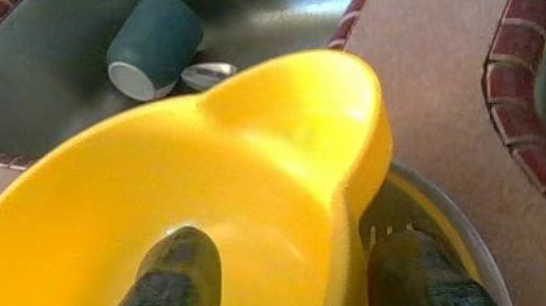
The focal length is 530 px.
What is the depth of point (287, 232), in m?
0.149
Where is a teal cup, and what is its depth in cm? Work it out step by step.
Location: (157, 43)
Edge pixels: (123, 93), (183, 3)
Apparent span = √((183 - 123)² + (93 - 3)²) = 108 px
True span ≈ 11.3 cm
Distance = focal length · true span / apparent span = 530 · 11.3 / 108 = 55.5 cm
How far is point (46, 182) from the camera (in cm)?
16.1
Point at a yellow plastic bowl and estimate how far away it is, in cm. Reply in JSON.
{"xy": [271, 160], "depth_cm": 14.6}
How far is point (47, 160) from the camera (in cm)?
15.8
